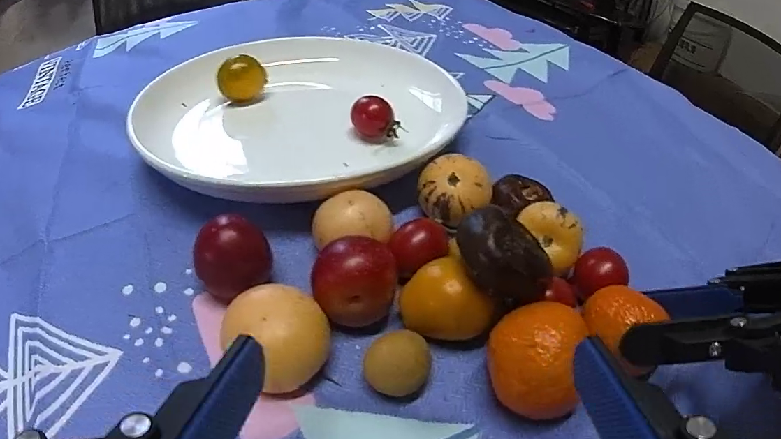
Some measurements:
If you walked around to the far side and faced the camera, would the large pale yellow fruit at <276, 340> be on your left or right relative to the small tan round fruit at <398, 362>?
Right.
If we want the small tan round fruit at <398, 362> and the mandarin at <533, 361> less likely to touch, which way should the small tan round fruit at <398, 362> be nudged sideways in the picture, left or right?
Left.
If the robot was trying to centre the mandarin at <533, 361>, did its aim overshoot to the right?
No.
